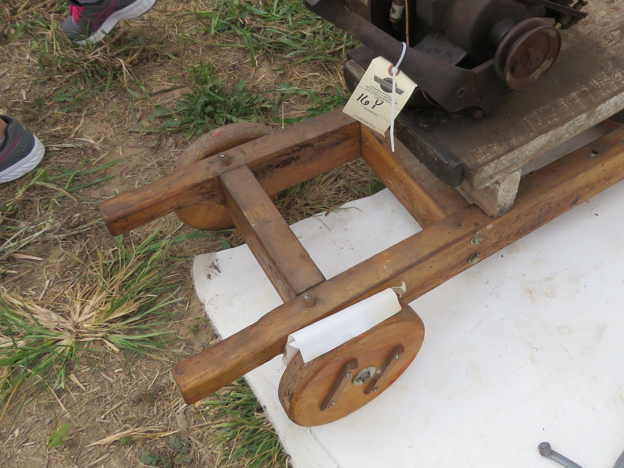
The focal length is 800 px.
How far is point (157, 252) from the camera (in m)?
1.23
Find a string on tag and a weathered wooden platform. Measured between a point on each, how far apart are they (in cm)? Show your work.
String on tag: pixel (394, 93), depth ≈ 94.9 cm
Weathered wooden platform: pixel (580, 82), depth ≈ 109.7 cm
Offset across the image ≈ 25.1 cm
Depth offset = 109.7 − 94.9 = 14.8 cm
Distance = √(offset across the image² + depth offset²) = √(25.1² + 14.8²) = 29.1 cm
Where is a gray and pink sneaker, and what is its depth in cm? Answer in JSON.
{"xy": [109, 5], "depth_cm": 147.3}
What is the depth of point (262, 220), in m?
1.01
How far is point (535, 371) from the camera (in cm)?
110.3
